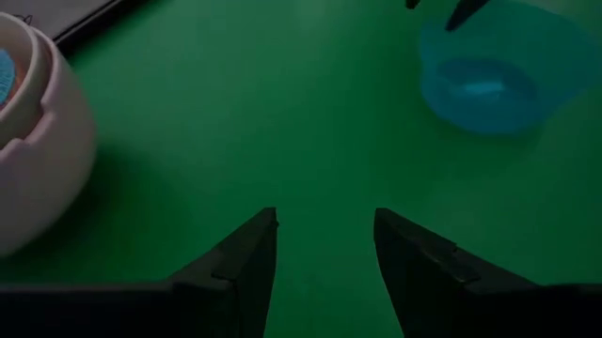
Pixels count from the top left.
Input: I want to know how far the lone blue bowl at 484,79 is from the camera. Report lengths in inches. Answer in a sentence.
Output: Along the camera's viewing axis, the lone blue bowl at 484,79 is 10.7 in out.
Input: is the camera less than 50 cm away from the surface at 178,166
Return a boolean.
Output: True
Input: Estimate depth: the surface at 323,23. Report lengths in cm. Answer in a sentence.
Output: The estimated depth of the surface at 323,23 from the camera is 34.5 cm.
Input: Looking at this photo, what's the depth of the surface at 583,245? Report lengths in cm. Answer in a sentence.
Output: The estimated depth of the surface at 583,245 from the camera is 19.5 cm.
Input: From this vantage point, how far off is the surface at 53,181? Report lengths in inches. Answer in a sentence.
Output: The surface at 53,181 is at a depth of 7.5 in.
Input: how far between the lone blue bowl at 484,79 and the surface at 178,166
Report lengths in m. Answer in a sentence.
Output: The distance of the lone blue bowl at 484,79 from the surface at 178,166 is about 0.280 m.
